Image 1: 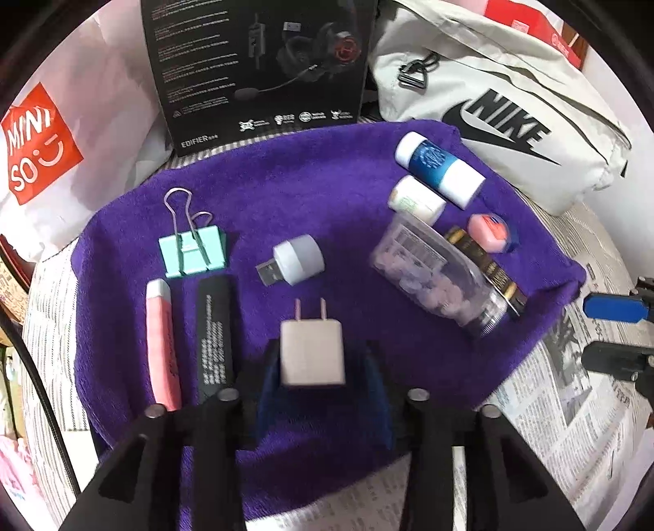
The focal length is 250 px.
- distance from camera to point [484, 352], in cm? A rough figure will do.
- The depth of point [484, 352] is 13 cm.
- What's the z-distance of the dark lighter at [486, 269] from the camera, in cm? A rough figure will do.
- From the lens, the dark lighter at [486, 269] is about 15 cm away.
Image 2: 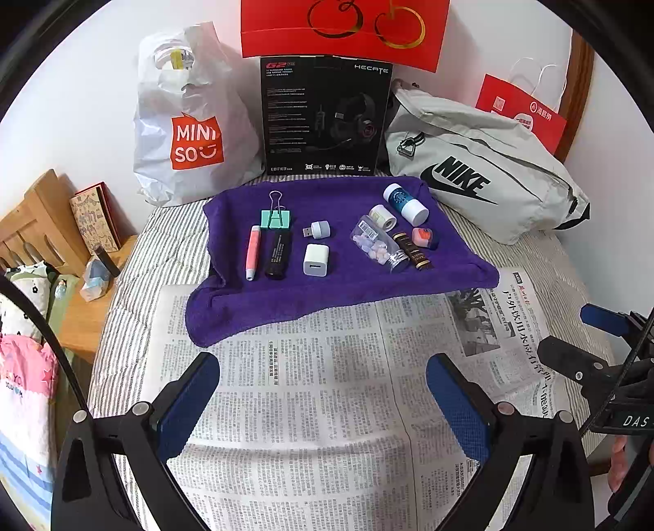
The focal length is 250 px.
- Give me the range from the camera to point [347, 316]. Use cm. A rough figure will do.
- Measured from the camera, point [347, 316] is 28 cm away.
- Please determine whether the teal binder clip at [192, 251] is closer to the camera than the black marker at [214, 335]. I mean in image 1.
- No.
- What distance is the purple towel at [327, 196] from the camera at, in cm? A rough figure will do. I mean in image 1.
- The purple towel at [327, 196] appears at a camera distance of 18 cm.
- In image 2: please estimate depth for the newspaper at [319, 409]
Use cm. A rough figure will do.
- The camera sees the newspaper at [319, 409] at a depth of 22 cm.
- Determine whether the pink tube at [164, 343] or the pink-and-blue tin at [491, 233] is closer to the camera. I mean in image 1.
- Weighing the pink tube at [164, 343] against the pink-and-blue tin at [491, 233] for camera distance, the nearer is the pink tube.
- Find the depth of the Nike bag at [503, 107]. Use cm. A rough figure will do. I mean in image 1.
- The Nike bag at [503, 107] appears at a camera distance of 16 cm.
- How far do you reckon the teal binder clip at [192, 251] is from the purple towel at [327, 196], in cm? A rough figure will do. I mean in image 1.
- In the real scene, the teal binder clip at [192, 251] and the purple towel at [327, 196] are separated by 10 cm, point to point.
